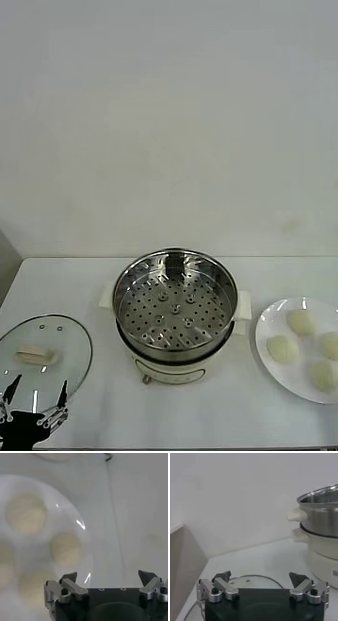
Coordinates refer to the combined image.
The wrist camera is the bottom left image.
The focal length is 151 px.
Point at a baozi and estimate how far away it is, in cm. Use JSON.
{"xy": [66, 549], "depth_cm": 38.1}
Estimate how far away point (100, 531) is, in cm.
52.4
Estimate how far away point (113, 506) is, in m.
0.62
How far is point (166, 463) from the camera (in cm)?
49.9
